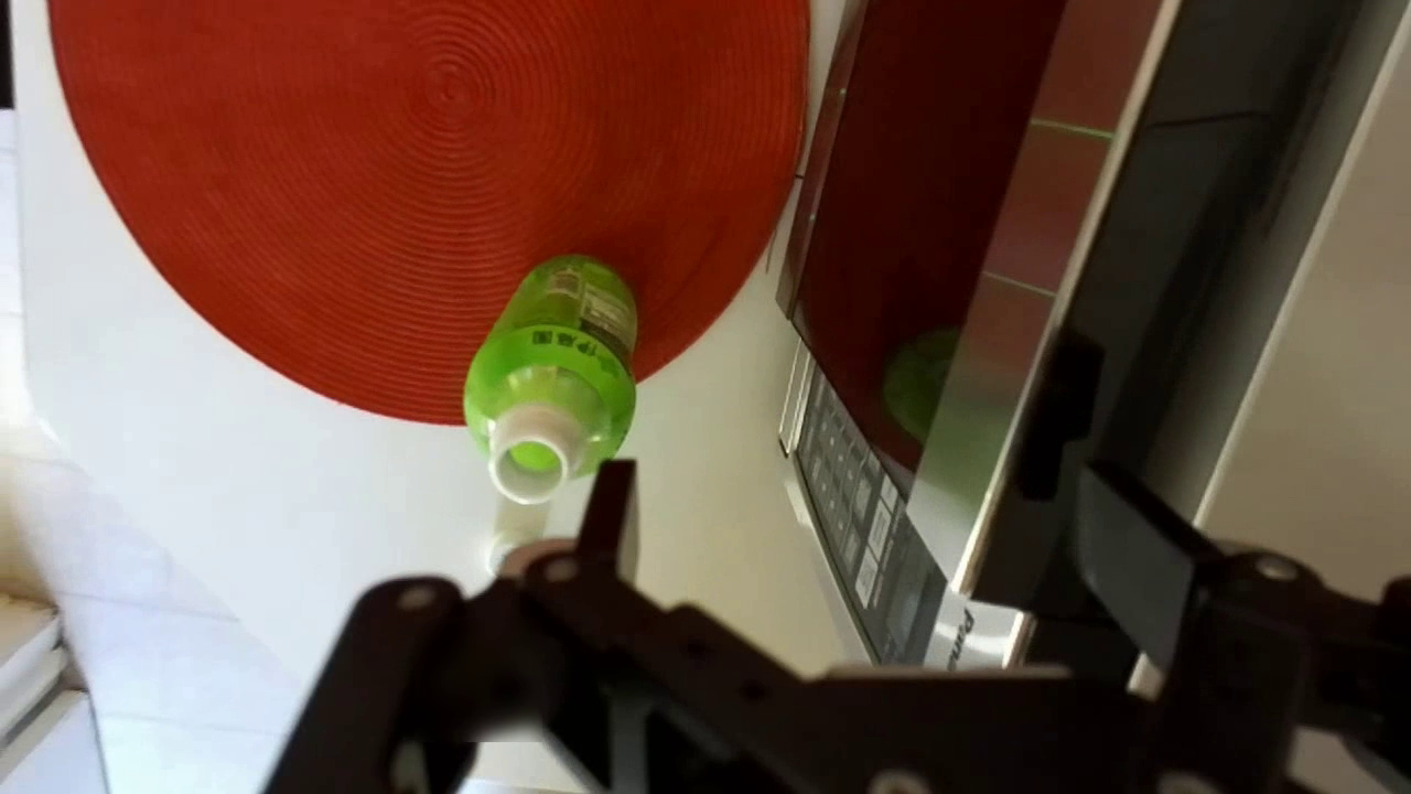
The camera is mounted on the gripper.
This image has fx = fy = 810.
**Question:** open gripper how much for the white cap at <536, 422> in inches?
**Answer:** 1.2in

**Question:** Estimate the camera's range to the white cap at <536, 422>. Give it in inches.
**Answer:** 10.5in

